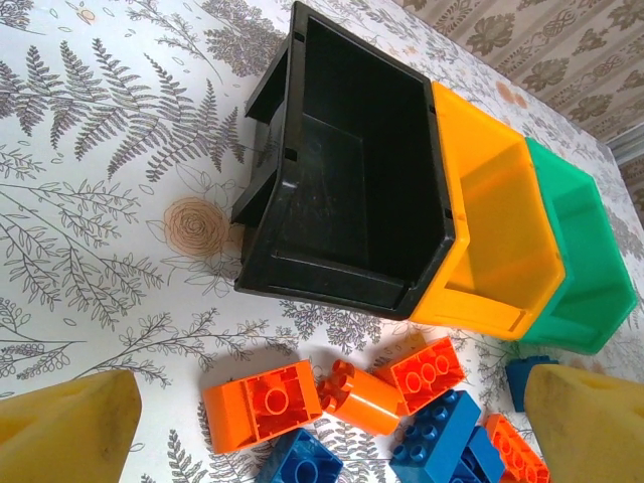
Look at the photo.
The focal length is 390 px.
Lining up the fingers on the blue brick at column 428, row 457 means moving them 58 millimetres to the right and 142 millimetres down.
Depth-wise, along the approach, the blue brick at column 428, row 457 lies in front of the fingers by 82 millimetres.
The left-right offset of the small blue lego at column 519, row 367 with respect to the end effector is 166 millimetres to the right.
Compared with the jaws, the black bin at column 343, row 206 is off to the right.
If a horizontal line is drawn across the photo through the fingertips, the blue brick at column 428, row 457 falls below it.
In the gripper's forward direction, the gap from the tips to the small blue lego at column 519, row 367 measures 187 millimetres.
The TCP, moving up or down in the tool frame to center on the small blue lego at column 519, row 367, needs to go 173 millimetres down.
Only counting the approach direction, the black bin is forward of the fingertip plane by 220 millimetres.
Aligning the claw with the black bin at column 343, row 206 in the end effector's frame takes 12 millimetres to the right and 38 millimetres down.
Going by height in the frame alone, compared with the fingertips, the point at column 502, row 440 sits lower.
